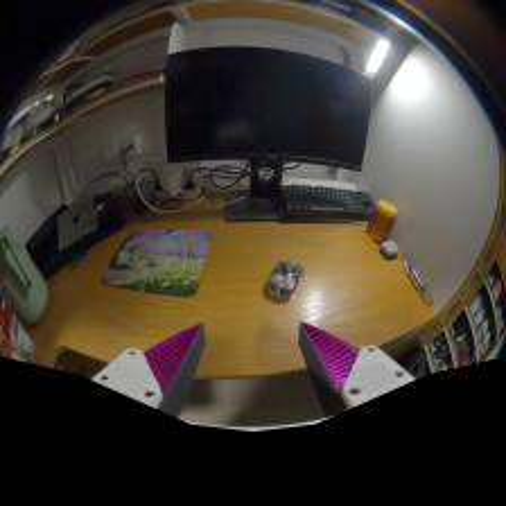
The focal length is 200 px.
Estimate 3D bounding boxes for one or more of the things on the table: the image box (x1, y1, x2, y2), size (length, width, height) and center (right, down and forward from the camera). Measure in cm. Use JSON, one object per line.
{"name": "computer mouse", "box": [267, 260, 303, 298], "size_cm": [8.1, 5.7, 3.4], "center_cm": [6.4, 5.5, 39.9]}

